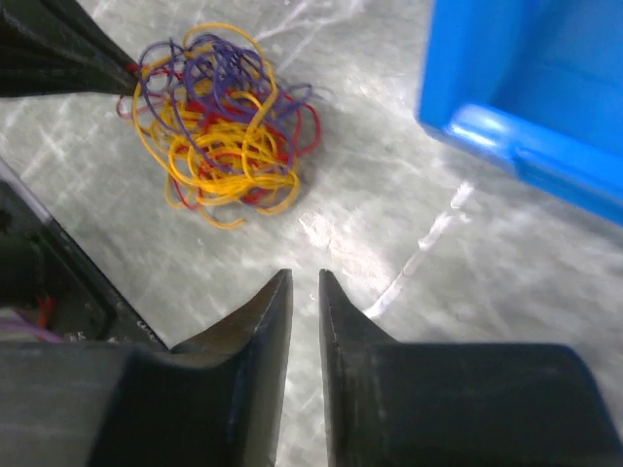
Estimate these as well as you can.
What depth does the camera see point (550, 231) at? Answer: 17.9 cm
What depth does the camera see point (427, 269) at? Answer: 20.2 cm
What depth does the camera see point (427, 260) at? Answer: 20.2 cm
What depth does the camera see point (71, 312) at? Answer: 30.9 cm
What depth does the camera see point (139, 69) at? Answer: 22.3 cm
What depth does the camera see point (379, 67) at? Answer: 21.3 cm
